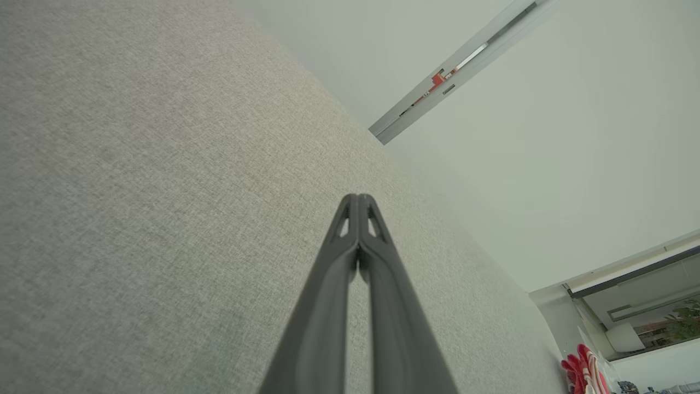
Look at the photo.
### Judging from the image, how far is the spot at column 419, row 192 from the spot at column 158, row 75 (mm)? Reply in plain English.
Taking depth into account, the spot at column 419, row 192 and the spot at column 158, row 75 are 355 millimeters apart.

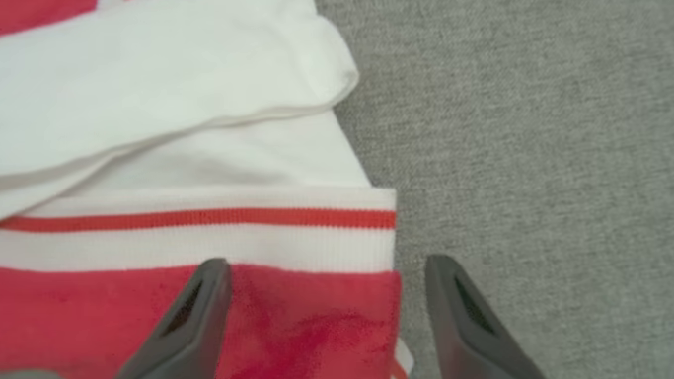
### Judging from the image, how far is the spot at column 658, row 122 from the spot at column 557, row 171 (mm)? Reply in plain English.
Taking depth into account, the spot at column 658, row 122 and the spot at column 557, row 171 are 31 millimeters apart.

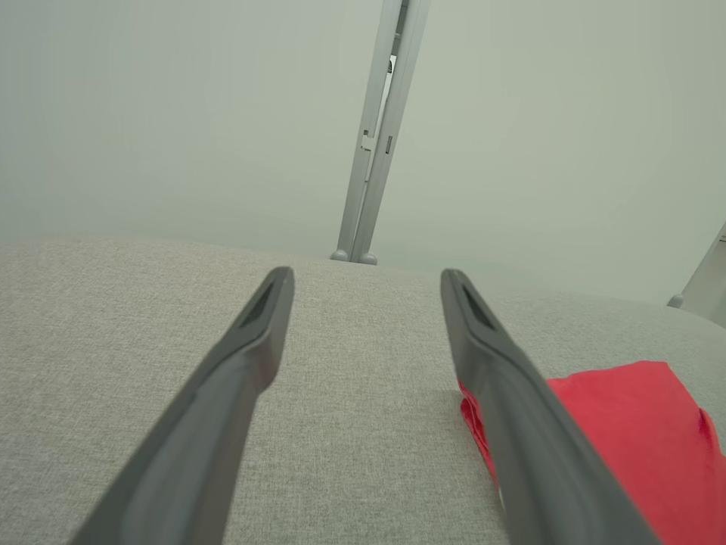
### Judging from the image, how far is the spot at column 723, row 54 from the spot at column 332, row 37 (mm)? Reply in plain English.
Taking depth into account, the spot at column 723, row 54 and the spot at column 332, row 37 are 848 millimeters apart.

